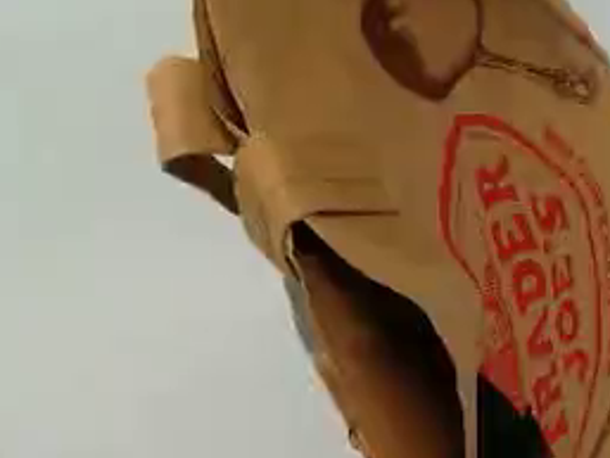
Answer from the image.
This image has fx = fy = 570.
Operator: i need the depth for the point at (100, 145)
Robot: Roughly 94.9 centimetres
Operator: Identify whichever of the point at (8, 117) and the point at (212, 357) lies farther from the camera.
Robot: The point at (8, 117)
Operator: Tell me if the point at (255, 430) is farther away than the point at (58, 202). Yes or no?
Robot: No
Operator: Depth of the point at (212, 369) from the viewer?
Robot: Roughly 81.0 centimetres
